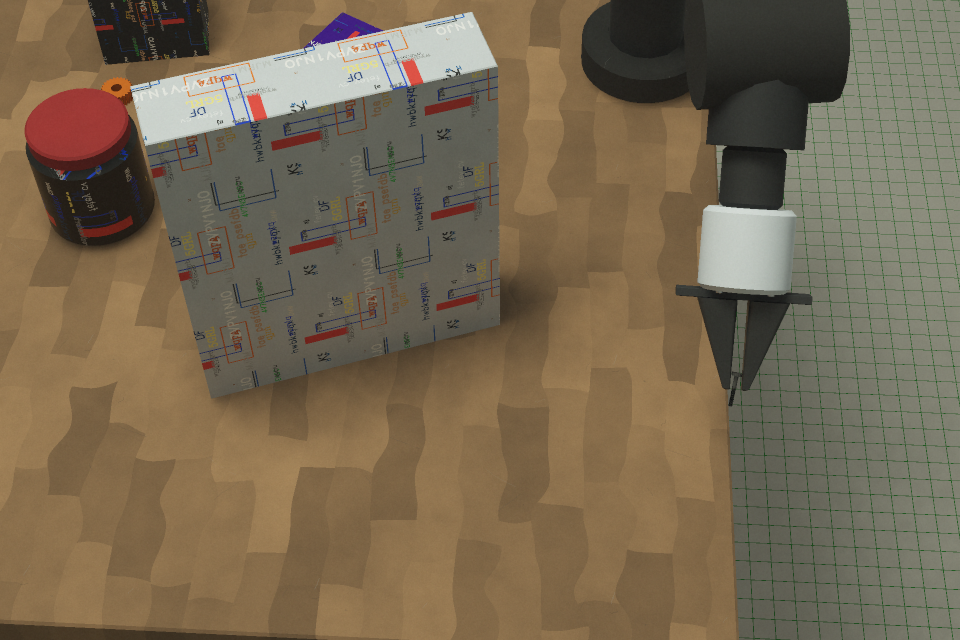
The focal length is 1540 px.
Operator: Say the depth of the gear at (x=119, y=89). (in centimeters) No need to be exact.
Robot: 137
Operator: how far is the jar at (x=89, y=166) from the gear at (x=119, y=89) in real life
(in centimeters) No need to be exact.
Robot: 20
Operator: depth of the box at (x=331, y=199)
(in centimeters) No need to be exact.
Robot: 104
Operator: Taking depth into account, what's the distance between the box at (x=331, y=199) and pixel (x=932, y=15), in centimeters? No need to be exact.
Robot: 192
